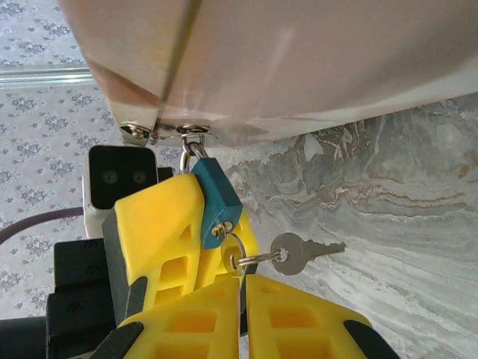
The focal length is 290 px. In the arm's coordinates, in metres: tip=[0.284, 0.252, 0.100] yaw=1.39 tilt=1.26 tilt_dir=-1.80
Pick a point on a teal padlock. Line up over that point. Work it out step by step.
Teal padlock: pixel (216, 196)
Going straight down, the gripper lands at: (442, 238)
Offset right in the image ~ -0.018 m
Offset up in the image ~ 0.026 m
Image right, in the arm's axes = (cos(yaw), sin(yaw)) = (cos(1.39), sin(1.39)) = (0.180, 0.984)
Image up, in the arm's axes = (-sin(yaw), cos(yaw)) = (-0.984, 0.180)
Move = offset right * image right + offset up * image up = -0.018 * (0.180, 0.984) + 0.026 * (-0.984, 0.180) = (-0.029, -0.013) m
Goal = tip + move = (0.284, 0.252) + (-0.029, -0.013) = (0.255, 0.239) m
Length of the move = sqrt((-0.029)**2 + (-0.013)**2) = 0.032 m
Lined up before the move (within 0.02 m)? 0.032 >= 0.02, so no
